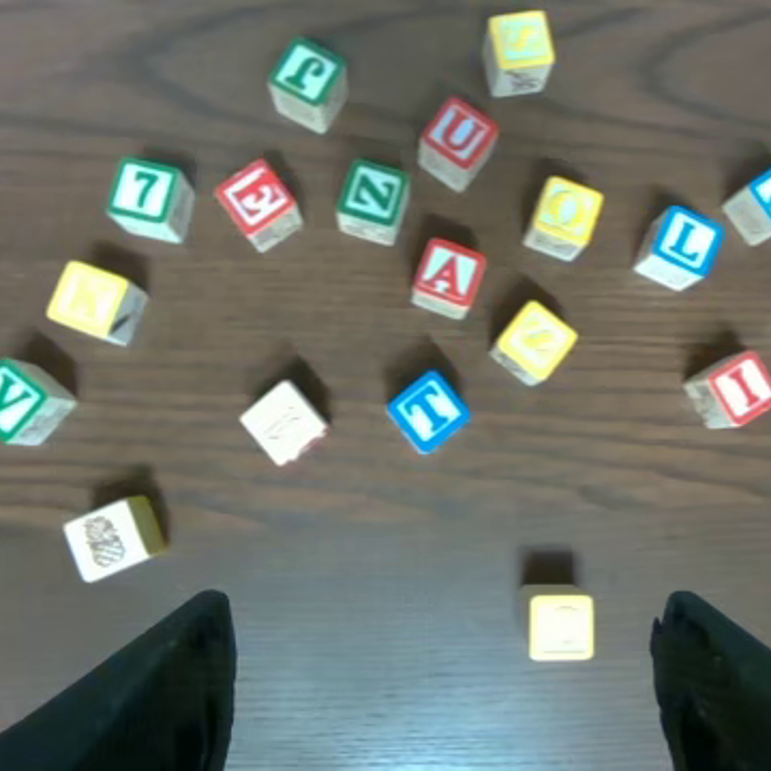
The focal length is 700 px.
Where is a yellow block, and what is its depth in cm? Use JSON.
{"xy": [523, 41], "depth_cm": 36.3}
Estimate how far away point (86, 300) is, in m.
0.332
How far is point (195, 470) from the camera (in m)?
0.357
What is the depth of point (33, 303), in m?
0.360
